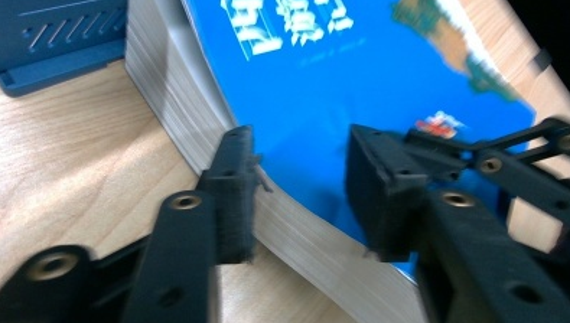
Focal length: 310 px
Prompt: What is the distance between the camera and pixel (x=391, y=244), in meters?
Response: 0.079 m

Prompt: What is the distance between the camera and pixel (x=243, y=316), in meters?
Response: 0.136 m

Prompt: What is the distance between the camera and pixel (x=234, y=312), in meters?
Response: 0.135 m

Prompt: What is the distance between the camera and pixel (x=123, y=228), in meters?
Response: 0.124 m

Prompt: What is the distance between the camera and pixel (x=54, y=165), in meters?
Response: 0.119 m

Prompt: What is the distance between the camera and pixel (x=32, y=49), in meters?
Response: 0.112 m

